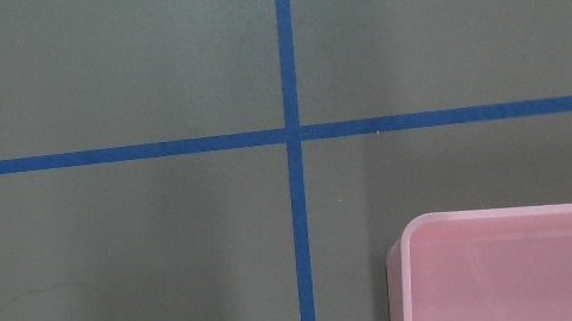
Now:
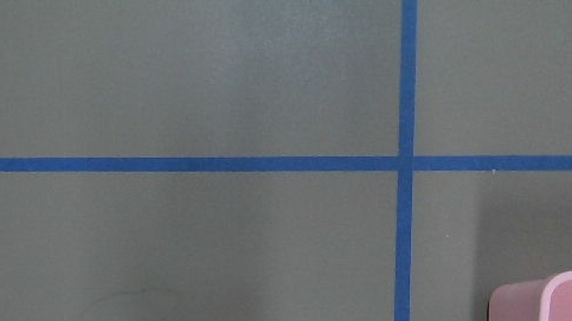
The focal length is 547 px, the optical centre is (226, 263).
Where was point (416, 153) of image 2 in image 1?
[302, 123]
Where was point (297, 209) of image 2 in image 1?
[194, 190]
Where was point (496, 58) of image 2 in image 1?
[369, 23]
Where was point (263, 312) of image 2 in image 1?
[171, 295]
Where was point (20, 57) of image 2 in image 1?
out of view
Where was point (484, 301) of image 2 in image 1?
[382, 261]
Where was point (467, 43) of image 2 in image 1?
[339, 11]
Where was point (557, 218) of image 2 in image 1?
[443, 172]
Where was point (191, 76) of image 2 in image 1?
[78, 71]
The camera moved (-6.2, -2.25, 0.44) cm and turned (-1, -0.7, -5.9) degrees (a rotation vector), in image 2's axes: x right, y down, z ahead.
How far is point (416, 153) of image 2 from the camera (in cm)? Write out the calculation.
Match in image 1: (302, 123)
Lens distortion: small
Corrected for the turn = (302, 123) rotated by (1, 0.7, 5.9) degrees = (324, 121)
Parallax in x = 324 − 416 = -92 px
Pixels from centre = 324 − 226 = 98 px
Depth = (focal length × move right − pixels from centre × move ahead) ÷ parallax = (547 × (-6.2) − 98 × 0.44) ÷ (-92) = (-3391.4 − 43.12) ÷ (-92) = -3434.52 ÷ (-92) = 37.3 cm
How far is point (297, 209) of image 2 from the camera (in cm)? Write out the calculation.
Match in image 1: (194, 190)
Lens distortion: small
Corrected for the turn = (194, 190) rotated by (1, 0.7, 5.9) degrees = (209, 178)
Parallax in x = 209 − 297 = -88 px
Pixels from centre = 209 − 226 = -17 px
Depth = (focal length × move right − pixels from centre × move ahead) ÷ parallax = (547 × (-6.2) − (-17) × 0.44) ÷ (-88) = (-3391.4 − (-7.48)) ÷ (-88) = -3383.92 ÷ (-88) = 38.5 cm
